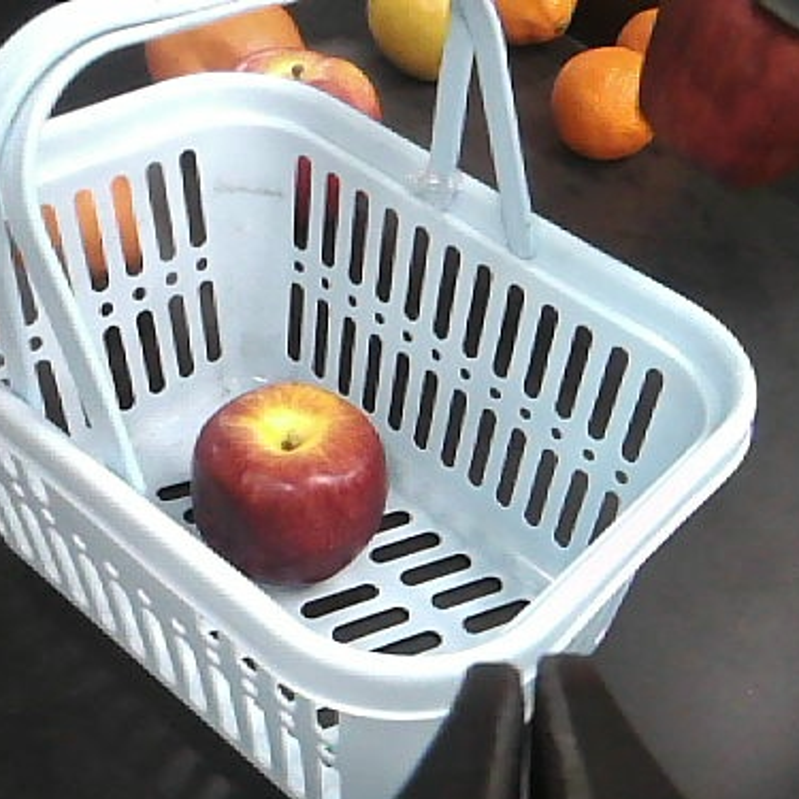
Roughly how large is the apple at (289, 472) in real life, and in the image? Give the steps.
Actual span ≈ 8.1 cm
Edges: (289, 382), (289, 584)
Apparent span = 584 - 382 = 202 px
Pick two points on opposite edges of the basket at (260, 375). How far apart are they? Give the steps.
Actual span ≈ 23.5 cm
Edges: (28, 562), (523, 165)
Apparent span = √((523 - 28)² + (562 - 165)²) = 635 px
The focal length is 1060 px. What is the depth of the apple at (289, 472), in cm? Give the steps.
Depth = focal length × actual span / apparent span = 1060 × 8.1 / 202 = 42.5 cm
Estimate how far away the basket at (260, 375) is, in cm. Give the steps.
Depth = focal length × actual span / apparent span = 1060 × 23.5 / 635 = 39.2 cm
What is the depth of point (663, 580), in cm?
48.6
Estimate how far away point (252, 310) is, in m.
0.495
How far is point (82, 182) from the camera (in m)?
0.395
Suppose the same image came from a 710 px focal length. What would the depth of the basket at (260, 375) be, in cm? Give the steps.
Depth = focal length × actual span / apparent span = 710 × 23.5 / 635 = 26.3 cm
